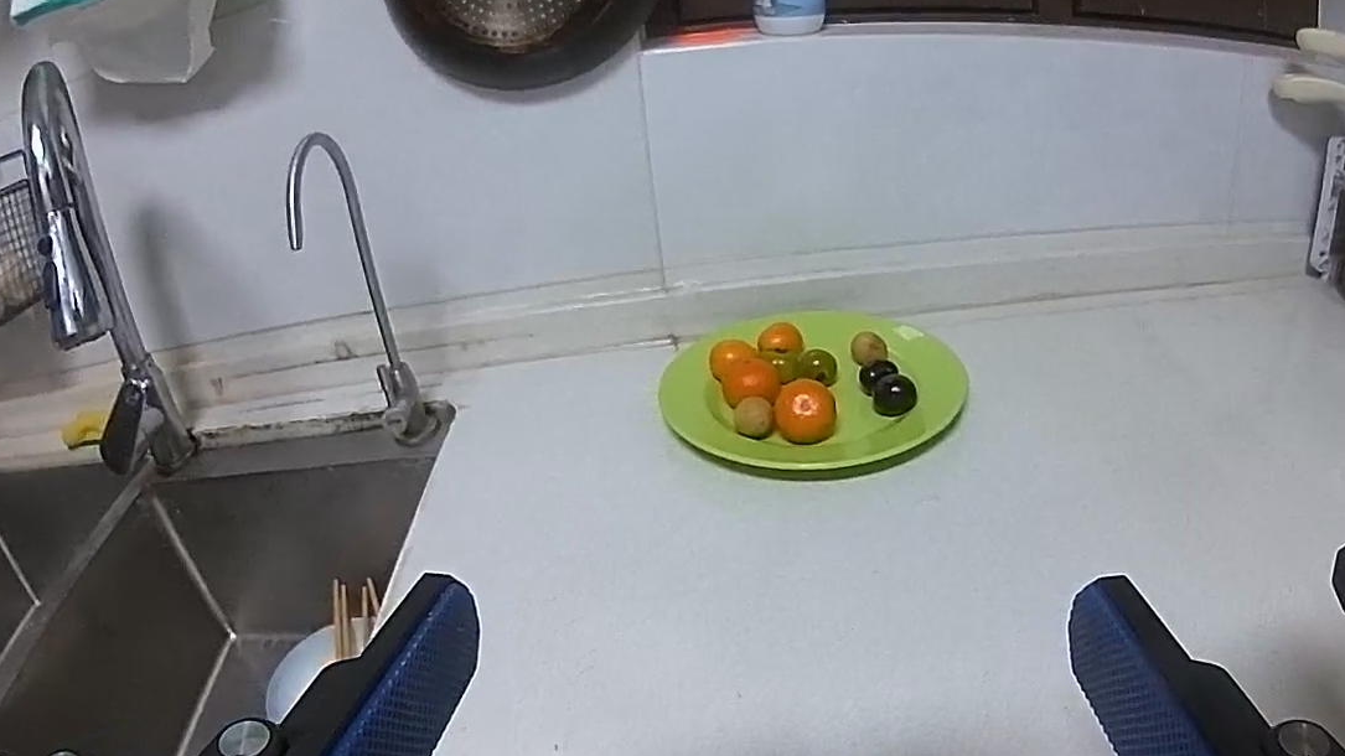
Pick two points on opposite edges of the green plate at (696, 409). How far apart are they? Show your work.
Actual size ≈ 21.7 cm
Opposite edges: (658, 392), (967, 392)
Size in pixels = 967 - 658 = 309 px
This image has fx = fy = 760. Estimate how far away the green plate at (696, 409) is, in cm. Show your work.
Depth = focal length · actual size / size in pixels = 760 · 21.7 / 309 = 53.4 cm
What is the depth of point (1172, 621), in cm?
33.4
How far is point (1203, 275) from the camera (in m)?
0.696
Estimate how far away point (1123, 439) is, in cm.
47.7
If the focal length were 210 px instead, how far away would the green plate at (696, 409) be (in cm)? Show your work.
Depth = focal length · actual size / size in pixels = 210 · 21.7 / 309 = 14.7 cm
